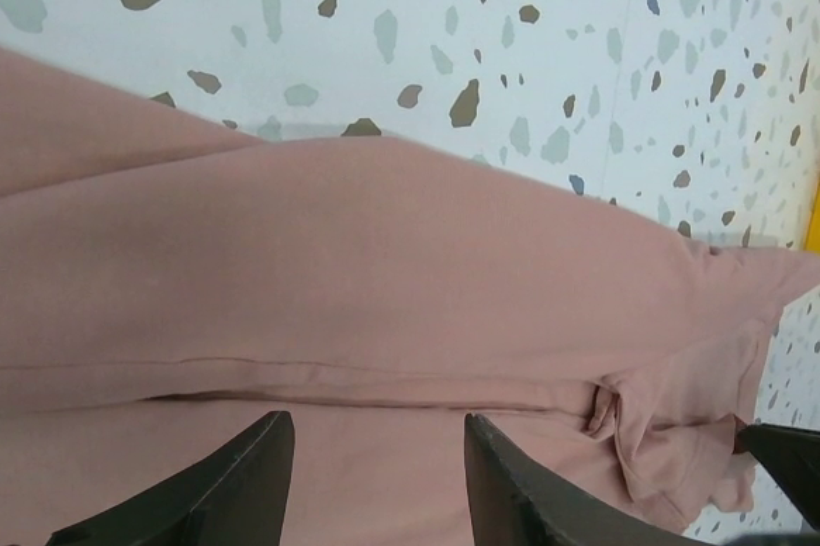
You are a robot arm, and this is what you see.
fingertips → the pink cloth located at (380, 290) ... 3.8 in
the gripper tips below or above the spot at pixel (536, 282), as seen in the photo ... below
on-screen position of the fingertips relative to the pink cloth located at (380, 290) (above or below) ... below
